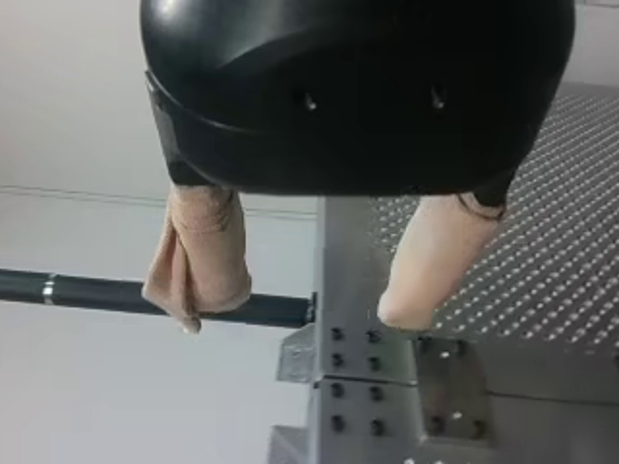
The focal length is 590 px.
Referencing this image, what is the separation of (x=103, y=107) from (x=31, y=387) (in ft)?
2.457

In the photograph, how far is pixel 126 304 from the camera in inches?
21.77

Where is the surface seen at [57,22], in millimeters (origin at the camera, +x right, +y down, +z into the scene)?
(-621, -516, 1448)

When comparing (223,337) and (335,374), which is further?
(223,337)

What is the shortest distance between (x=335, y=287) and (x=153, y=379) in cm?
90.1

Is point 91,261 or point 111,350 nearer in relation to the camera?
point 111,350

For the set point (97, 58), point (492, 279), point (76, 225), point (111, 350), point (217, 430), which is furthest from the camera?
point (76, 225)

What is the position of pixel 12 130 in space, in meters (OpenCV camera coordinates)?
(-0.826, -0.282, 1.626)

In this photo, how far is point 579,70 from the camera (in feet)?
4.806

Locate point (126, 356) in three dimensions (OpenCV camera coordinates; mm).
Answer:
(-430, 293, 1363)

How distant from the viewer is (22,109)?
1588mm

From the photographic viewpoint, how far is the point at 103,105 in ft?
5.177

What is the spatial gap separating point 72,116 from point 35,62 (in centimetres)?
16.1

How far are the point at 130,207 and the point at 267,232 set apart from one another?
16.62 inches

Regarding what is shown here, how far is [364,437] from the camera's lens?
41.8 centimetres

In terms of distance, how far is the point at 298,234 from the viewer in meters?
1.715

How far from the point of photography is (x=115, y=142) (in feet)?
5.393

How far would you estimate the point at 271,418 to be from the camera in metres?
1.264

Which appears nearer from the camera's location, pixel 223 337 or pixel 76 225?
pixel 223 337

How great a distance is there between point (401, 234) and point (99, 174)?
130.3 centimetres

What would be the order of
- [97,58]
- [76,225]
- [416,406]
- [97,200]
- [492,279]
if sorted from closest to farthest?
[416,406] < [492,279] < [97,58] < [76,225] < [97,200]

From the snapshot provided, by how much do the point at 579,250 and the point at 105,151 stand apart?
1.363m

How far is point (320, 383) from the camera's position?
45.2 cm
